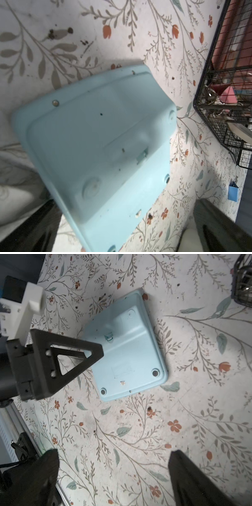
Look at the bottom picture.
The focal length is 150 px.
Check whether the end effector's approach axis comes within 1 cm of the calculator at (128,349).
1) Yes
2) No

2)

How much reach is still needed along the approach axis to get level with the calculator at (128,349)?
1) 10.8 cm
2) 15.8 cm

2)

